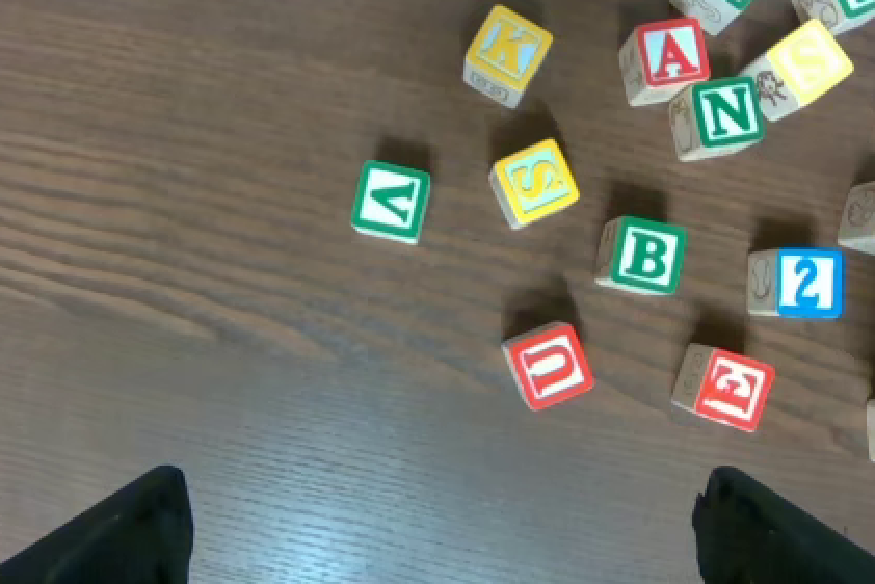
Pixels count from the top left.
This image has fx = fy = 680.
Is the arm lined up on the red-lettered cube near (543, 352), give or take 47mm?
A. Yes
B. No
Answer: B
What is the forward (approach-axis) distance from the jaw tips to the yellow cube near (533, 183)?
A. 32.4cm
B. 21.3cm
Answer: B
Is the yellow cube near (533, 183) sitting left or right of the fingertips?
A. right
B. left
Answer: A
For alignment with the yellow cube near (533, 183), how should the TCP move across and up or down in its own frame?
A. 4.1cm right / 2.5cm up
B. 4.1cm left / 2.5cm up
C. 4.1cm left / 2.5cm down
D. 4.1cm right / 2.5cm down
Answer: D
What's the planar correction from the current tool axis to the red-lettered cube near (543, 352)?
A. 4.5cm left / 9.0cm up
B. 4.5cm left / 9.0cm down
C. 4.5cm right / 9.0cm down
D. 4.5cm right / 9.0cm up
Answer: C
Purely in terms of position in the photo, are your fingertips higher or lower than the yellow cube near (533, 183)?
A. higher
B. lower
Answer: B
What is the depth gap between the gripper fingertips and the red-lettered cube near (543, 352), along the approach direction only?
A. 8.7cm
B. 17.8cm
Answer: B
